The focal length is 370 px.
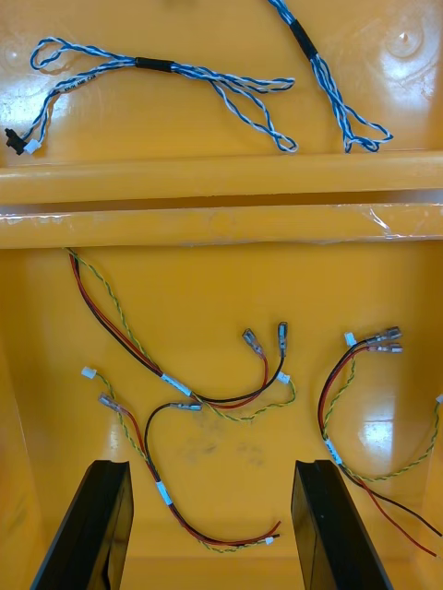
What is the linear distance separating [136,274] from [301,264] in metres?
0.103

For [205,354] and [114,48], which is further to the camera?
[205,354]

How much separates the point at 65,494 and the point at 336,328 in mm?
241

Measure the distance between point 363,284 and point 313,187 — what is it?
10.0 centimetres

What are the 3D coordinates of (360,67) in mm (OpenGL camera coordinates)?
(79, 122, -193)

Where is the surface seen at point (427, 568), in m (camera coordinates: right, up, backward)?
(0.167, -0.213, -0.281)

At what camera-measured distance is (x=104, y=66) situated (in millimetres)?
194

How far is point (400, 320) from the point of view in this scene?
23.5 cm

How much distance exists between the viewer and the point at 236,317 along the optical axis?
23.6 cm

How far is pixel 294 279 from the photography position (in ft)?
0.748

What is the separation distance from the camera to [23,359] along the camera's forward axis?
0.813 ft

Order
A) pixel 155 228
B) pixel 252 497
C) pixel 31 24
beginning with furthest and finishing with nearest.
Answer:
pixel 252 497 → pixel 31 24 → pixel 155 228

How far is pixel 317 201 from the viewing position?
154mm

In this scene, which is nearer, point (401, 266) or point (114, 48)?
point (114, 48)

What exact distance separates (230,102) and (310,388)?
186 millimetres

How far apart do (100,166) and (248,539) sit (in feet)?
0.976

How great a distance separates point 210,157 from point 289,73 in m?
0.060

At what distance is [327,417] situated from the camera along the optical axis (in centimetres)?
25.5

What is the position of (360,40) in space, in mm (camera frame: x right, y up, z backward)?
(77, 134, -189)

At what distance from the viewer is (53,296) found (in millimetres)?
234

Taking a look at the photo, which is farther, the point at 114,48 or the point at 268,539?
the point at 268,539

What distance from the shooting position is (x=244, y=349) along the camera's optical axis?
0.794 feet

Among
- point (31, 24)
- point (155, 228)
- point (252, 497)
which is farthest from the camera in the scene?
point (252, 497)
